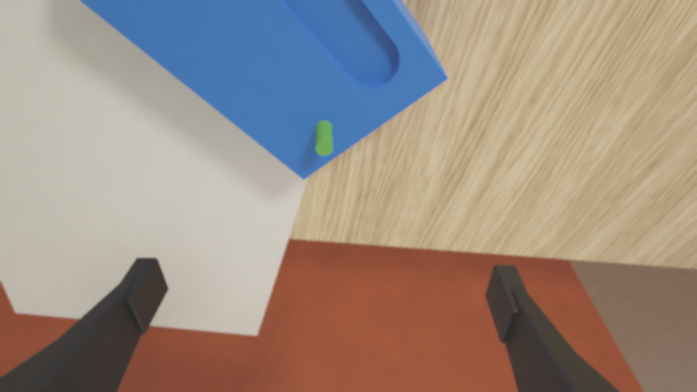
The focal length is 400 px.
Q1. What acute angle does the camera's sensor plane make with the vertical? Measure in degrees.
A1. 47

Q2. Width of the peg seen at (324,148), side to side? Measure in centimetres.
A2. 0.7

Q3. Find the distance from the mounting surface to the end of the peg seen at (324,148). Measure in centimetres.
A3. 1.6

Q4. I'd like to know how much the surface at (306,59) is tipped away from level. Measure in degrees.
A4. 0

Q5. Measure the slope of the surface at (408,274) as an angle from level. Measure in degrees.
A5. 90

